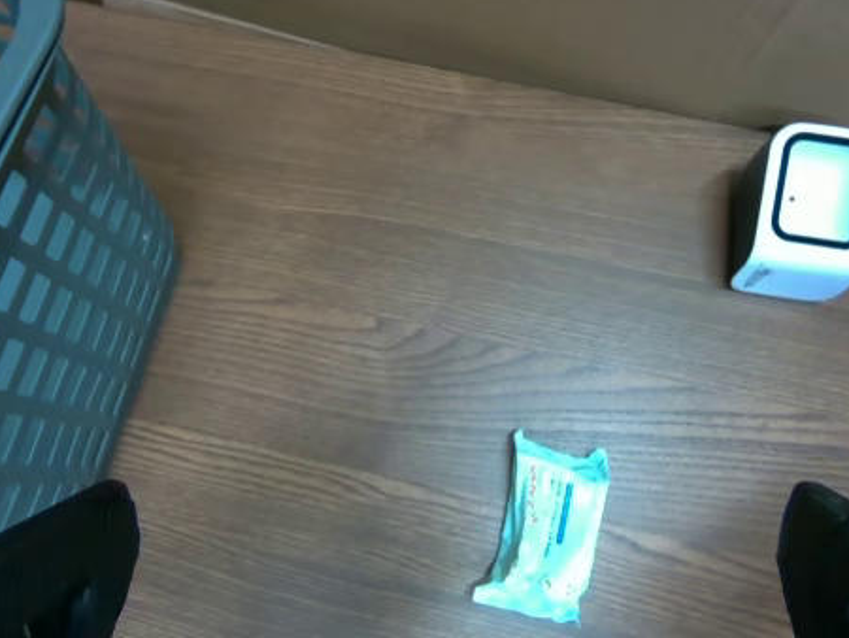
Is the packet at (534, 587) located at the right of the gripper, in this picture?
Yes
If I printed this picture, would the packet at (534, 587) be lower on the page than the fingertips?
Yes
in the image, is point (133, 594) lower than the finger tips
Yes
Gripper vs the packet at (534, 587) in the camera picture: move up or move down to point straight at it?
Down
